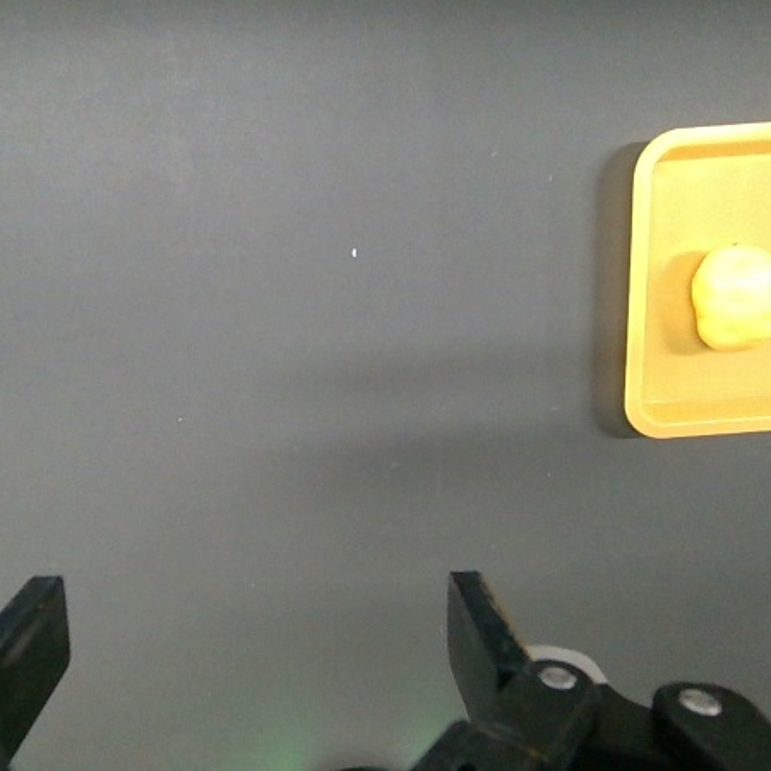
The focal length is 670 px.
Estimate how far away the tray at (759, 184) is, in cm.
58.5
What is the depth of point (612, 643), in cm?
67.5
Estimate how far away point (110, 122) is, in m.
0.55
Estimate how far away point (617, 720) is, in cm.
10.2
